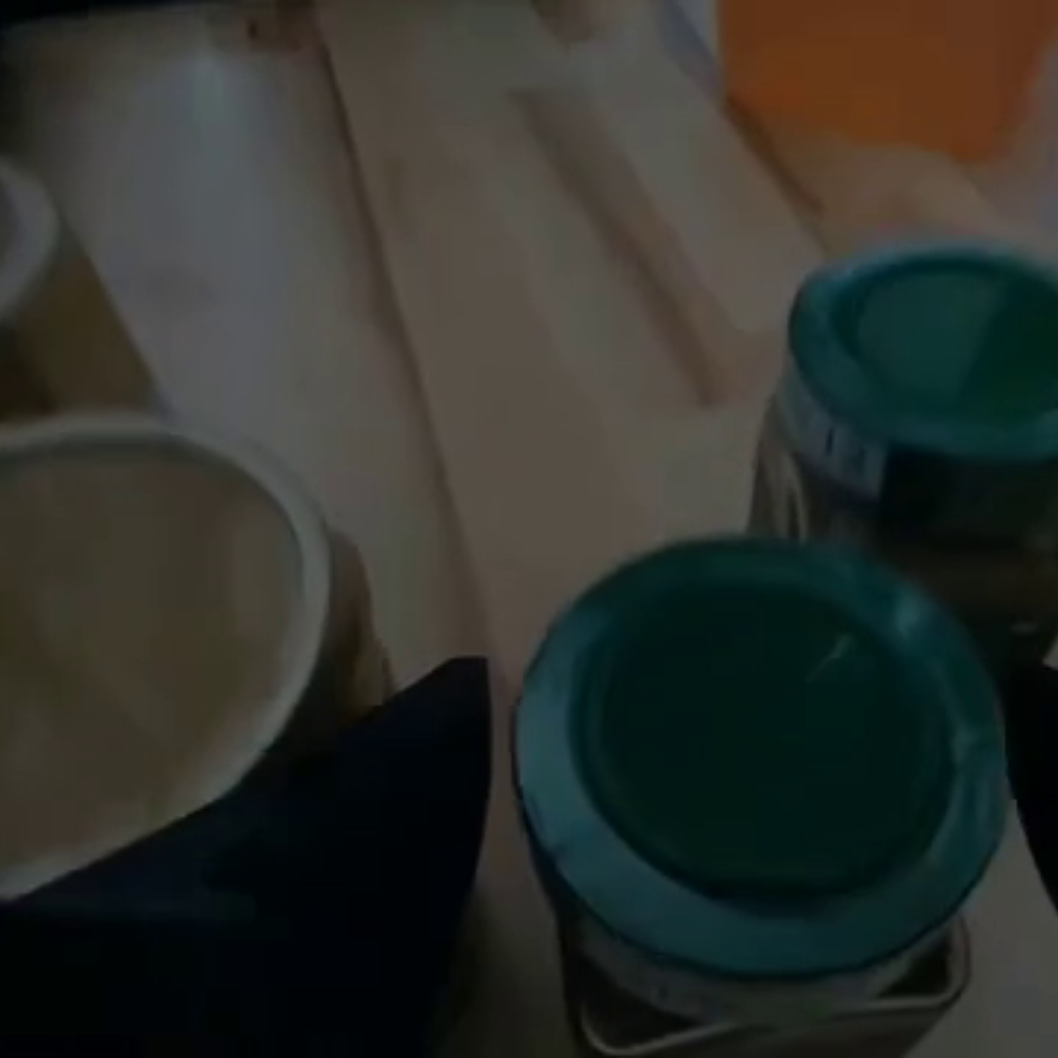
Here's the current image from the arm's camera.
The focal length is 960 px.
<question>How wide is the green lid @ [759, 745], so I know how far to open the claw, in centimeters? Just the number.</question>
<answer>4.2</answer>
<question>Next, the distance between the dark-green-lidded jar @ [968, 368] and the green lid @ [759, 745]. Give it in centimeters. Just the number.</question>
<answer>5.9</answer>
